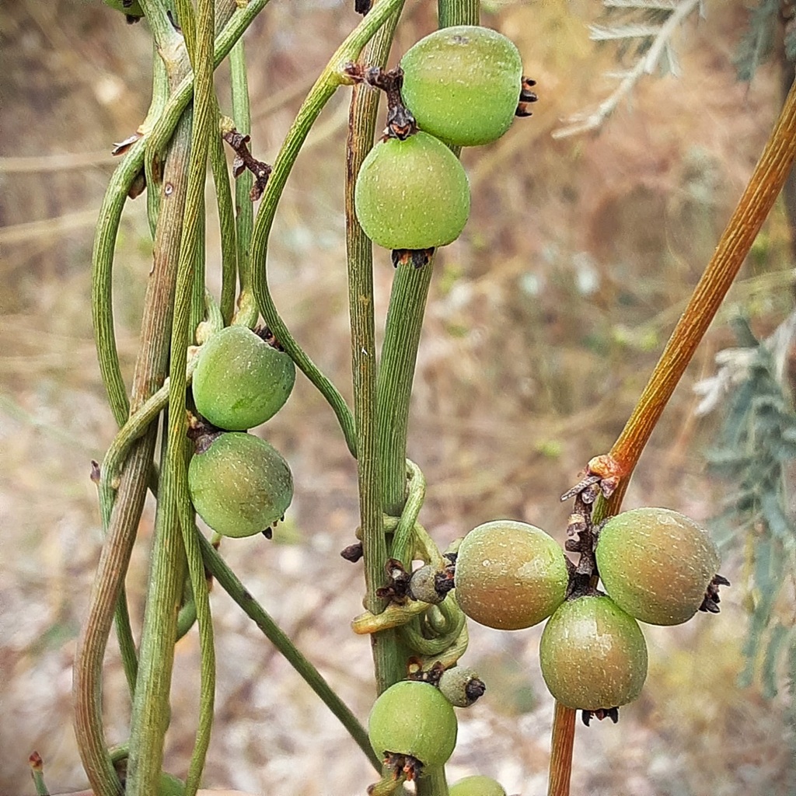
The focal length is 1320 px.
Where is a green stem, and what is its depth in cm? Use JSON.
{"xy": [243, 187], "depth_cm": 9.7}
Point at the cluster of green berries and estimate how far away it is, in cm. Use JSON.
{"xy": [589, 618], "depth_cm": 8.1}
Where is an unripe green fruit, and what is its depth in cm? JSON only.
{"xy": [462, 84], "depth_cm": 7.7}
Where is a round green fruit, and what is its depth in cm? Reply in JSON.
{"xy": [657, 563], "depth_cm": 7.9}
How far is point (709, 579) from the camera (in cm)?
8.3
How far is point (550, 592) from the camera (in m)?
0.08
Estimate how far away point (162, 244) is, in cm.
9.4
